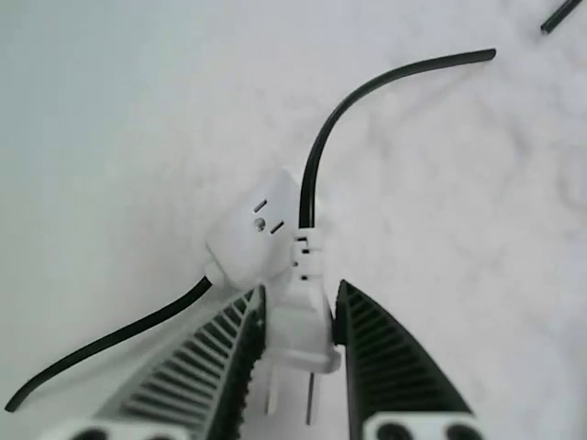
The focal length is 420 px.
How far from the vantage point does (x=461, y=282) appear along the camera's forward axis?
0.485 feet

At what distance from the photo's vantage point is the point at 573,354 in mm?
135

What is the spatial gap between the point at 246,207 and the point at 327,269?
0.040m

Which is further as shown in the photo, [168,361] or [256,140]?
[256,140]

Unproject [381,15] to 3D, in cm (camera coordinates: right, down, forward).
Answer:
(4.1, -8.5, 17.7)

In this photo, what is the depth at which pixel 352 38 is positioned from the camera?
179 millimetres

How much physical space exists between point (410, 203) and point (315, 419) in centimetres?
8.8

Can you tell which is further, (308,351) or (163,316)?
(163,316)

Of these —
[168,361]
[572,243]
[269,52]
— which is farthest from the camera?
[269,52]

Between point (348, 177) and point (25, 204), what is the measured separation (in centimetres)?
16.7

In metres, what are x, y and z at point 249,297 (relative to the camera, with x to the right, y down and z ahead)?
(-0.010, 0.025, 0.124)

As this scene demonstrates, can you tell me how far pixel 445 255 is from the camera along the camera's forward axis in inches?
5.95

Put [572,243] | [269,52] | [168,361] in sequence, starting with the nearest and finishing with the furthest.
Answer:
[168,361], [572,243], [269,52]

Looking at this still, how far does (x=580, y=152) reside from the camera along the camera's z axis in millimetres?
145

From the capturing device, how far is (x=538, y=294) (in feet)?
0.462

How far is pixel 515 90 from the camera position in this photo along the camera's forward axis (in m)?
0.155

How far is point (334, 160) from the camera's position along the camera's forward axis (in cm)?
17.1

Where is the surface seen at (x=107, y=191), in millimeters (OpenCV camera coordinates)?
(-85, -11, 202)

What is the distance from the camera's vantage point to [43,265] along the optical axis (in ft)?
0.671

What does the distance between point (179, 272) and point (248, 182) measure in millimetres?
50

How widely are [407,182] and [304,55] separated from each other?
74 millimetres

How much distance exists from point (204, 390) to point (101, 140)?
0.524 feet
